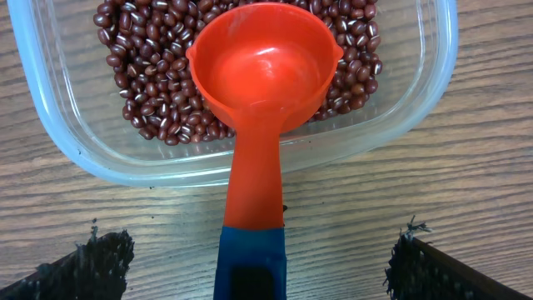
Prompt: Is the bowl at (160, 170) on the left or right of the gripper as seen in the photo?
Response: left

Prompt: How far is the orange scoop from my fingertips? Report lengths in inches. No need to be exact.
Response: 3

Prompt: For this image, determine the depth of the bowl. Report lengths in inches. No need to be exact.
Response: 4

